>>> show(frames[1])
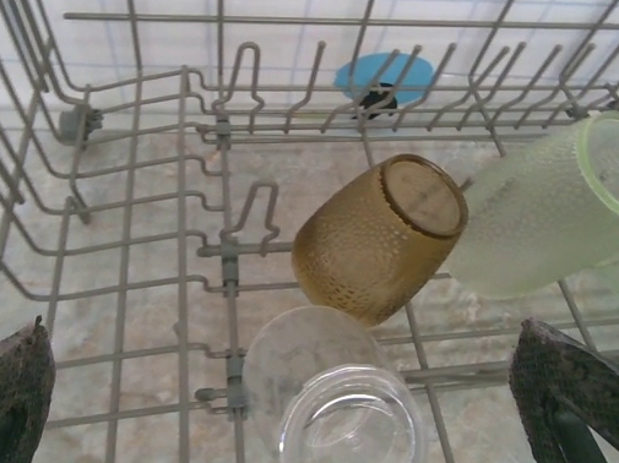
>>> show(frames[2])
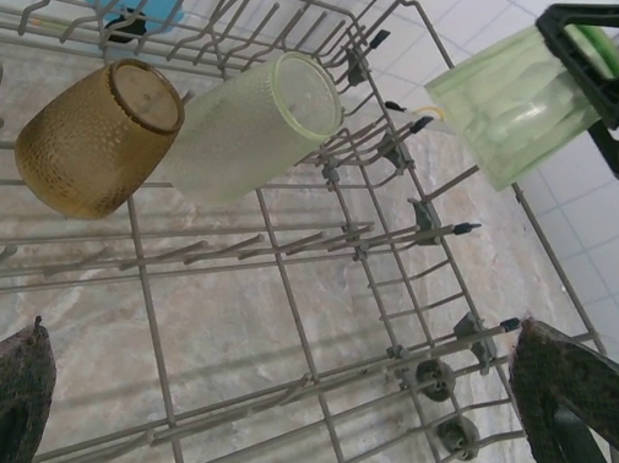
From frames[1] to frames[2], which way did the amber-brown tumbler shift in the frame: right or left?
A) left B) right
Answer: A
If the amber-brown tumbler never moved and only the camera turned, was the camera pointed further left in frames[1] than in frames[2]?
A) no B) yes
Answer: B
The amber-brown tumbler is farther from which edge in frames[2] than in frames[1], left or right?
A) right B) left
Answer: A
